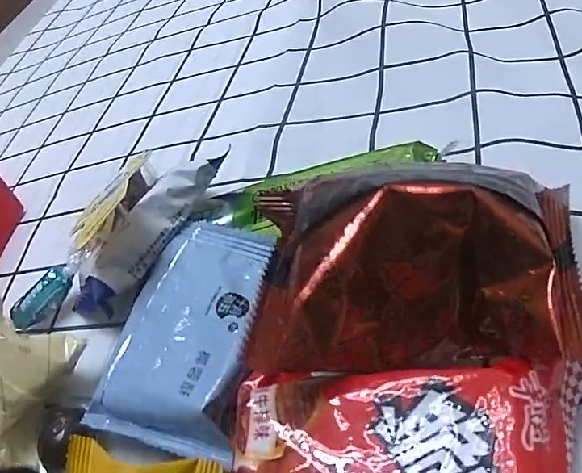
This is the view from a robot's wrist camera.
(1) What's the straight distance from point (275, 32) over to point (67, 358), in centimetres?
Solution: It comes to 25.8 centimetres.
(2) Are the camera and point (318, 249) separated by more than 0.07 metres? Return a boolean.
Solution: true
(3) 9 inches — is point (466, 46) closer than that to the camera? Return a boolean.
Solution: false
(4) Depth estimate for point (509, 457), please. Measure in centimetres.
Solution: Close to 11.5 centimetres.
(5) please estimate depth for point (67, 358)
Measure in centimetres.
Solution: It's about 21.2 centimetres away.
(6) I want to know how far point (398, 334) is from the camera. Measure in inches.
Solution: 5.4 inches from the camera.
